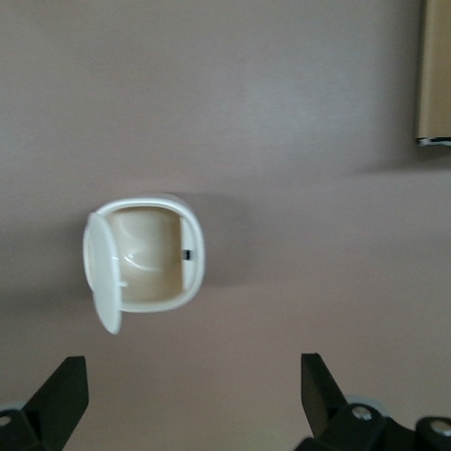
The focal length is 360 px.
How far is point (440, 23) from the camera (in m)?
0.470
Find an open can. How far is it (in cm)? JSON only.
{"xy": [199, 255], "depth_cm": 40.7}
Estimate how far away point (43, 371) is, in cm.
55.7
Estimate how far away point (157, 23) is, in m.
0.481
